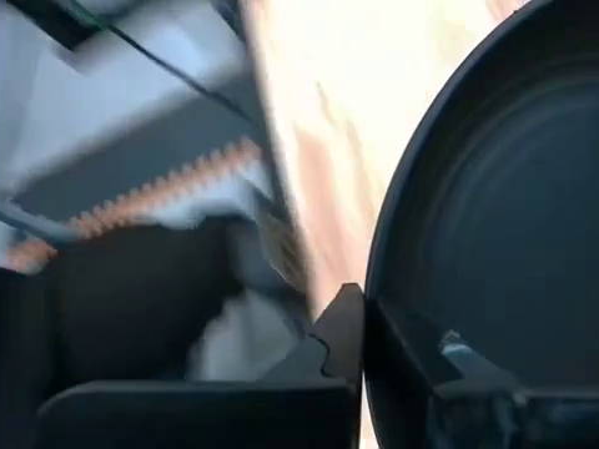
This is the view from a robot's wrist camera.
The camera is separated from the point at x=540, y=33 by 0.110 m.
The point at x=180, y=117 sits 1.550 m from the camera.
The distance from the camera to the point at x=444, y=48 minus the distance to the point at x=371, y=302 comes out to 0.217 m.
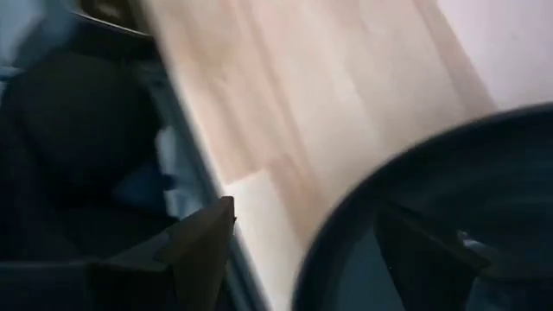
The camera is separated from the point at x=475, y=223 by 0.110 m.
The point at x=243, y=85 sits 0.160 m from the camera.
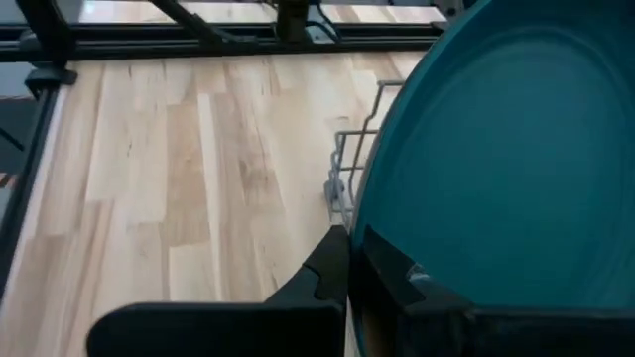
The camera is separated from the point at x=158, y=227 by 0.353 m.
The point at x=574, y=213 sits 0.149 m from the camera.
